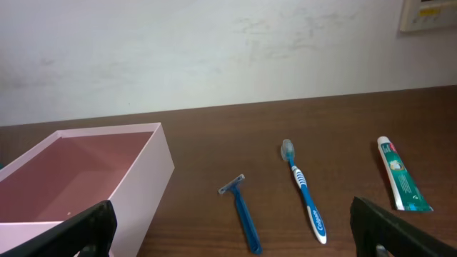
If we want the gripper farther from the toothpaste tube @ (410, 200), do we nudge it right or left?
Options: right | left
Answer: left
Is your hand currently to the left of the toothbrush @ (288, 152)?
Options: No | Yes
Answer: Yes
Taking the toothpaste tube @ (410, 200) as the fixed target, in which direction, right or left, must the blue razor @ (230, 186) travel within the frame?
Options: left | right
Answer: right
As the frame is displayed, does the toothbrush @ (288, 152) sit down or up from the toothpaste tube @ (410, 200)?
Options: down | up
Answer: up
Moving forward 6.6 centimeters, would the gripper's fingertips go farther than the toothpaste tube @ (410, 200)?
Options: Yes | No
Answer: No
